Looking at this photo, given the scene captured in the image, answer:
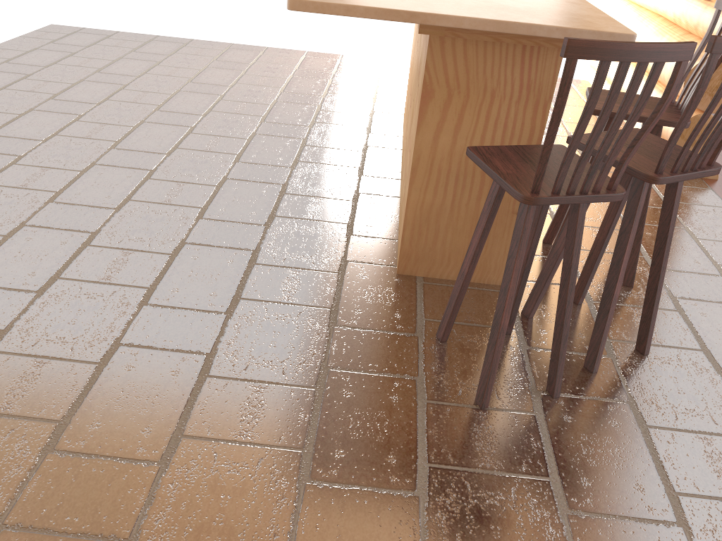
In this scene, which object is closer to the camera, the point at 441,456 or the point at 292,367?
the point at 441,456

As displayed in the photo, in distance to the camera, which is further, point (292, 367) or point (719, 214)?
point (719, 214)

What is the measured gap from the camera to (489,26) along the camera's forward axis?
2.12 meters

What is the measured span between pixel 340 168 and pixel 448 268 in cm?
139

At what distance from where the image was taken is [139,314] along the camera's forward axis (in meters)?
2.61

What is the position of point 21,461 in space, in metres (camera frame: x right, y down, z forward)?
(-1.05, 0.59, 1.94)

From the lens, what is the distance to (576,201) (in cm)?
192

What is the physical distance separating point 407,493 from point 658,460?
2.99 feet

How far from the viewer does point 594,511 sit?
6.44 feet

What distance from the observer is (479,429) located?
2.22 meters

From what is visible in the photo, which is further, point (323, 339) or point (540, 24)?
point (323, 339)

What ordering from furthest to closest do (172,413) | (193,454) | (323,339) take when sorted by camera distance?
(323,339) > (172,413) > (193,454)

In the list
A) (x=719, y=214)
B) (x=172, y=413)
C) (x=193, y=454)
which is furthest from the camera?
(x=719, y=214)

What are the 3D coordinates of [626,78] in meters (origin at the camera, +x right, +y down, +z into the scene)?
(2.32, -1.68, 5.46)

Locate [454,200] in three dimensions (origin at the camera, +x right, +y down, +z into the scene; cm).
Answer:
(42, -32, 284)

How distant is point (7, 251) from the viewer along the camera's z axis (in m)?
2.94

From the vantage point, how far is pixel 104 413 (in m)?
2.13

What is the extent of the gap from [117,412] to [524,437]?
1.42 metres

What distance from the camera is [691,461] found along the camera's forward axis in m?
2.18

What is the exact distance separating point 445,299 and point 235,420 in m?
1.18

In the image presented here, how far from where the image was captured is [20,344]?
2.39 m

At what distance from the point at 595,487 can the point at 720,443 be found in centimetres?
59

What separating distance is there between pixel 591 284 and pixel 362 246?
3.84ft
